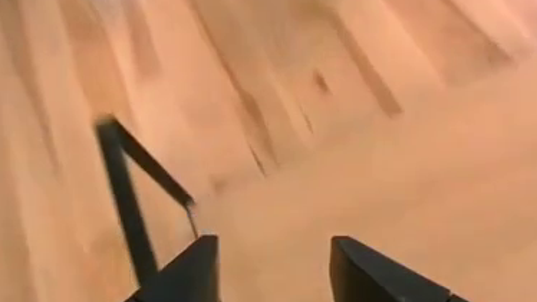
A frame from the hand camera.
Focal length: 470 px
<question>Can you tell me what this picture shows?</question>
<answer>It is a blurry close view of a light wood-grain surface beside a plainer tan area, with a thin black bent frame at the left and two dark gripper fingers at the bottom edge.</answer>
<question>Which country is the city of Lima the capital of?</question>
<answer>Lima is the capital of Peru.</answer>
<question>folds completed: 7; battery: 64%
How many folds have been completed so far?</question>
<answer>7 folds</answer>
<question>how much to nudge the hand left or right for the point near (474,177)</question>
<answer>That's 15.1 cm to the right.</answer>
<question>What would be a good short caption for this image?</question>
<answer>Dark gripper fingers over a pale wooden surface.</answer>
